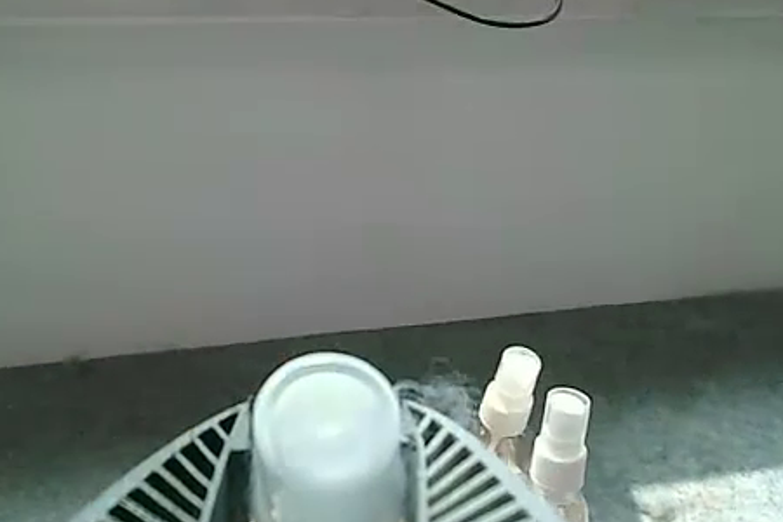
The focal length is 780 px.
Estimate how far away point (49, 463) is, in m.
0.462
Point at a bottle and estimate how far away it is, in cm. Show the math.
Pixel: (559, 463)
Endpoints: (531, 463), (585, 463)
Apparent size = 585 - 531 = 54 px
Real size ≈ 2.4 cm
Depth = focal length · real size / apparent size = 780 · 2.4 / 54 = 34.7 cm
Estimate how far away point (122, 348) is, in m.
0.540
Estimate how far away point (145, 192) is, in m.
0.462
